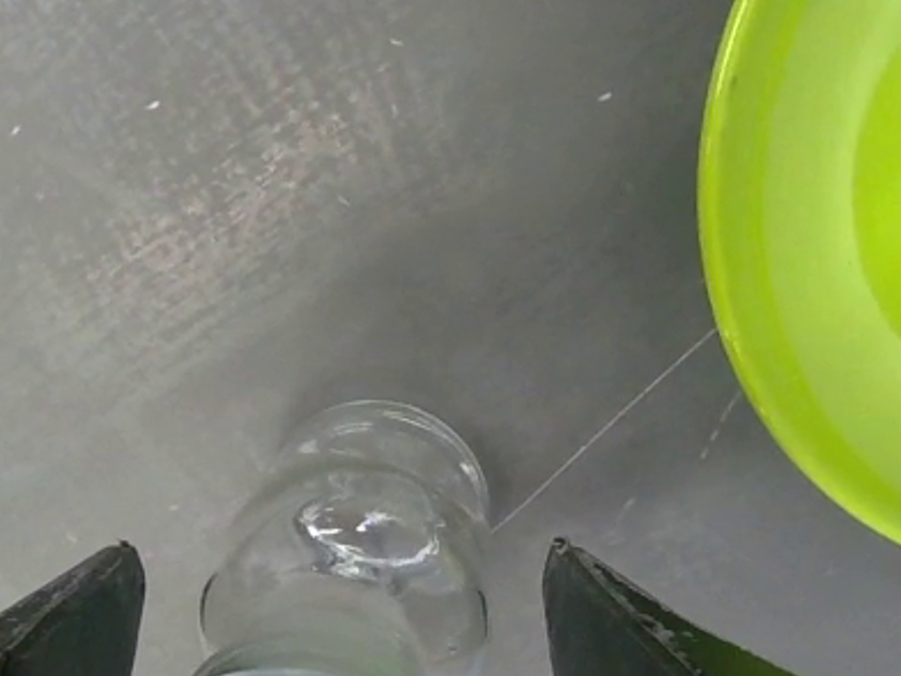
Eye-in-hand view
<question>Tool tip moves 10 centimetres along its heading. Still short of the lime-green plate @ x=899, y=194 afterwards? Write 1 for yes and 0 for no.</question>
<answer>0</answer>
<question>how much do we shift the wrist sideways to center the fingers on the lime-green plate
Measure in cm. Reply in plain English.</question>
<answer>Around 9.3 centimetres to the right.</answer>
